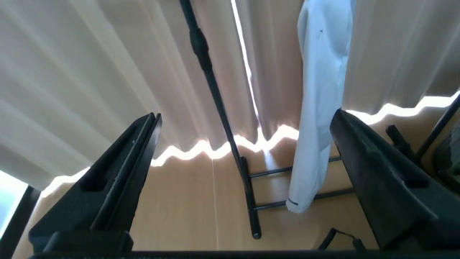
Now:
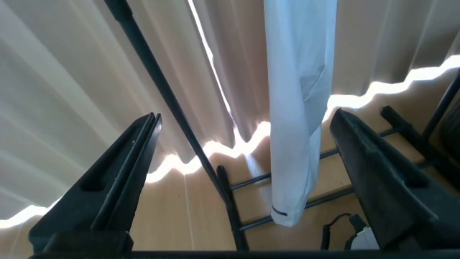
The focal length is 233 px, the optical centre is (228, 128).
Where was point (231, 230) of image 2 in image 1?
[247, 208]
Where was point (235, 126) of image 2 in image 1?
[259, 127]
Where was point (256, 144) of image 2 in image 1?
[274, 143]
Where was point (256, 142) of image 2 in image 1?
[275, 142]
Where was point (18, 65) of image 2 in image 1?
[111, 71]
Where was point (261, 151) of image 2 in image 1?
[278, 149]
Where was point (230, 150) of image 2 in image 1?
[252, 145]
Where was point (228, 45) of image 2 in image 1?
[265, 68]
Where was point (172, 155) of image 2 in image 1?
[204, 140]
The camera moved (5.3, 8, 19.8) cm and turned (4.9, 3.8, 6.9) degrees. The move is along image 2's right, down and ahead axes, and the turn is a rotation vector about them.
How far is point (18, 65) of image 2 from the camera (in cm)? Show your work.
Match in image 1: (111, 71)
Lens distortion: small
Without the rotation = (111, 71) rotated by (-4.9, -3.8, -6.9) degrees = (88, 106)
Shift in x = 88 - 18 = 70 px
Pixels from centre = 88 - 228 = -140 px
Depth = (focal length · move right - pixels from centre · move ahead) / shift = (233 · 5.3 - (-140) · 19.8) / 70 = (1234.9 - (-2772)) / 70 = 4006.9 / 70 = 57.2 cm
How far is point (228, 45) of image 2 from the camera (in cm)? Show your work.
Match in image 1: (265, 68)
Lens distortion: small
Without the rotation = (265, 68) rotated by (-4.9, -3.8, -6.9) degrees = (243, 86)
Shift in y = 86 - 45 = 41 px
Pixels from centre = 86 - 128 = -42 px
Depth = (focal length · move down - pixels from centre · move ahead) / shift = (233 · 8 - (-42) · 19.8) / 41 = (1864 - (-831.6)) / 41 = 2695.6 / 41 = 65.7 cm
